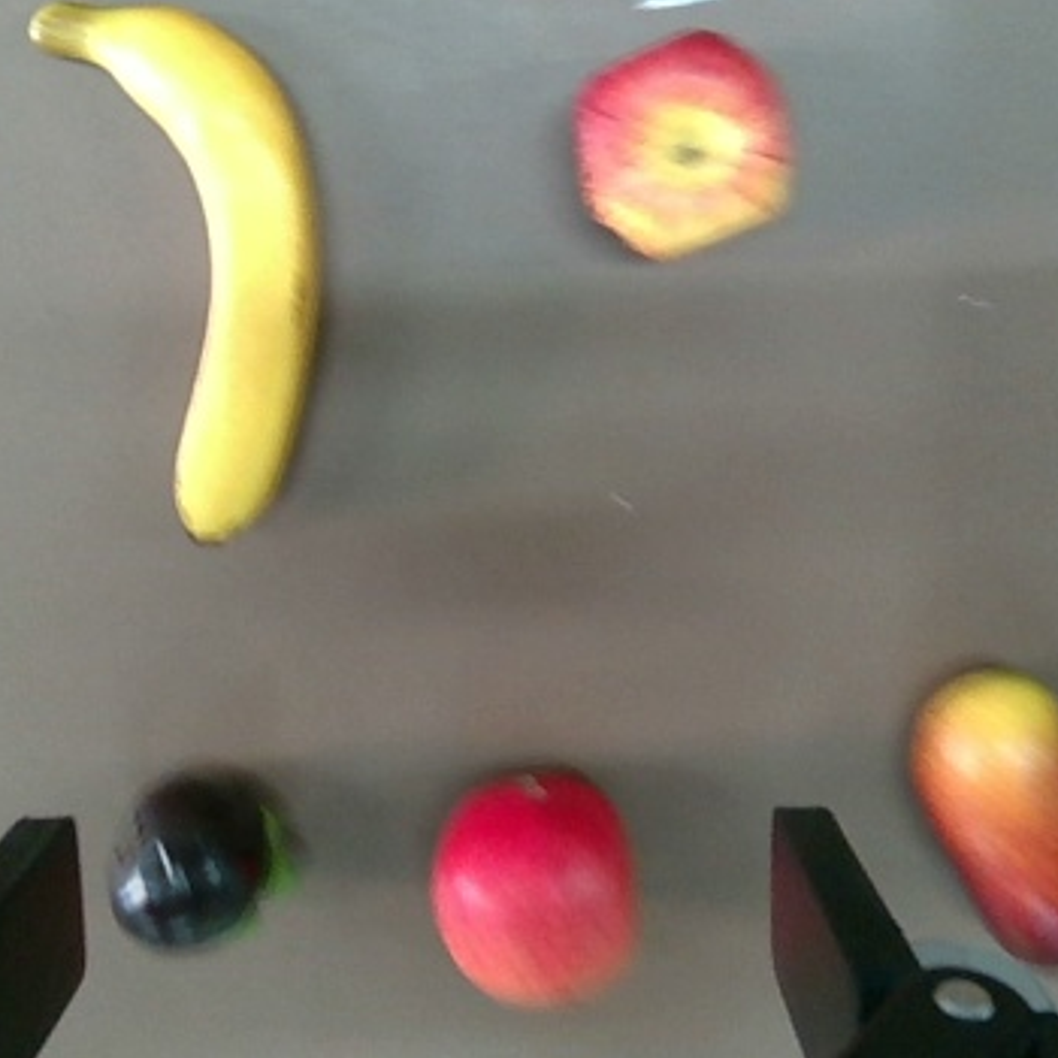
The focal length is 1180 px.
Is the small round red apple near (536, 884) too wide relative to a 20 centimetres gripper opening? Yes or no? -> no
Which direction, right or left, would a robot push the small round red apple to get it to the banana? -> left
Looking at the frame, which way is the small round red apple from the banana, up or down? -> down
